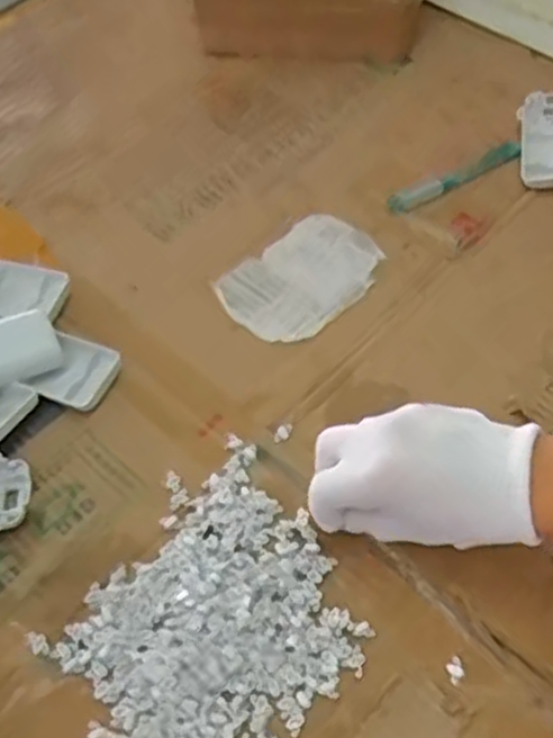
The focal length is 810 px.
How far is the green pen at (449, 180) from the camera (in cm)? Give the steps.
Edge pixels: (388, 209), (520, 147)
Real size across the line of sight ≈ 11.3 cm
Size in pixels = √((520 − 388)² + (209 − 147)²) = 146 px
Depth = focal length × real size ÷ size in pixels = 810 × 11.3 ÷ 146 = 62.7 cm
